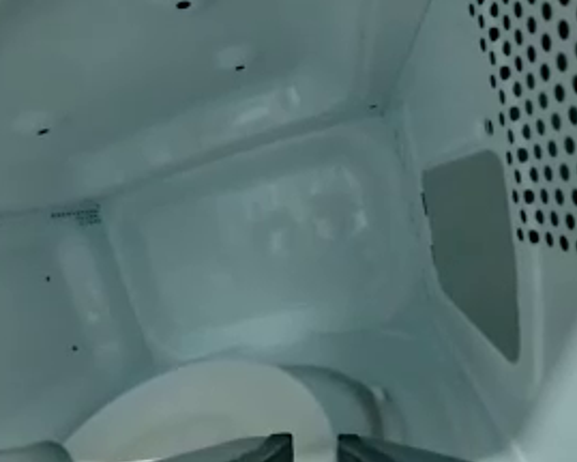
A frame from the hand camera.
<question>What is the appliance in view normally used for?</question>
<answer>heating food</answer>
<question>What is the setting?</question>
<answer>inside a microwave oven</answer>
<question>Tell me how far into the scene pixel [97, 422] sits, measured from the camera. (Unit: cm) A rough figure will do. Just the number.</question>
<answer>14</answer>
<question>which one is more distant the plate at [187, 413] or pixel [322, 379]</question>
<answer>pixel [322, 379]</answer>
<question>How far would I have to move to get from pixel [432, 250] to the plate at [187, 413] in a straight line (cm)? A rough figure will do. Just the number.</question>
<answer>16</answer>
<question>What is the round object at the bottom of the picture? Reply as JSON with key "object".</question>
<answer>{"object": "white plate"}</answer>
